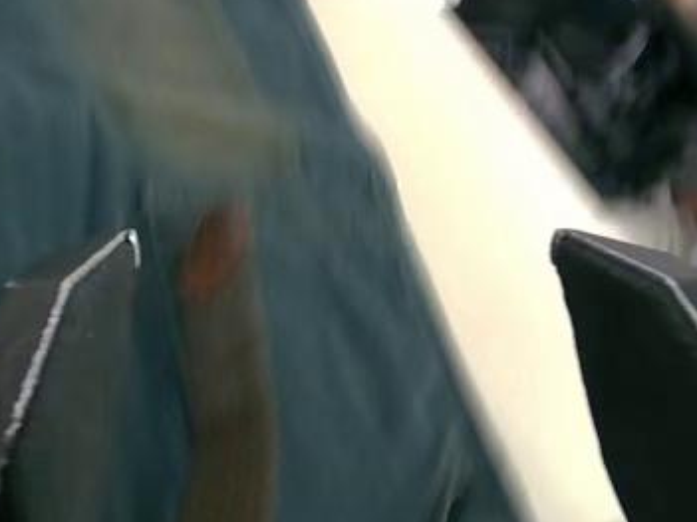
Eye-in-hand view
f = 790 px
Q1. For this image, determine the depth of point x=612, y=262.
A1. That's 3.6 in.

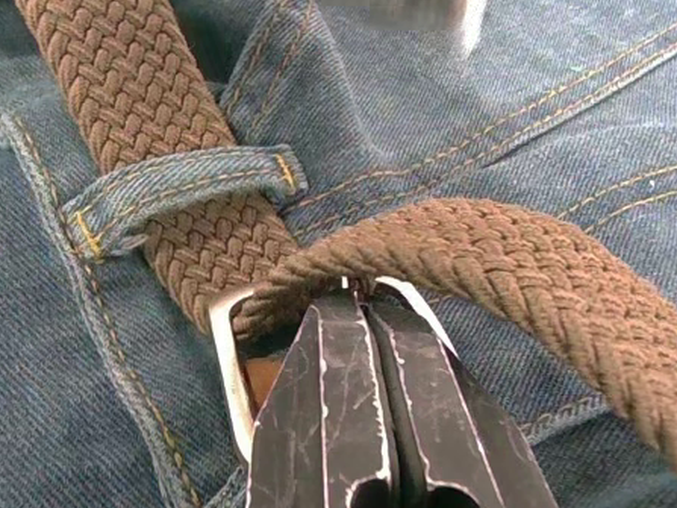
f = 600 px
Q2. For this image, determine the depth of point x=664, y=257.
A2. That's 5.4 in.

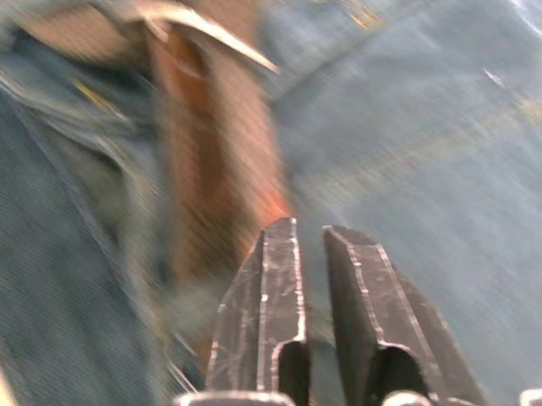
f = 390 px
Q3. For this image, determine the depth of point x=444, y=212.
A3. That's 7.4 in.

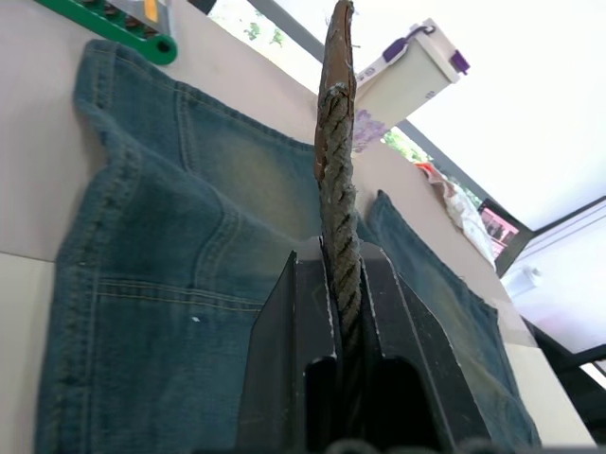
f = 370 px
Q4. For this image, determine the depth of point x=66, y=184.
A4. That's 7.9 in.

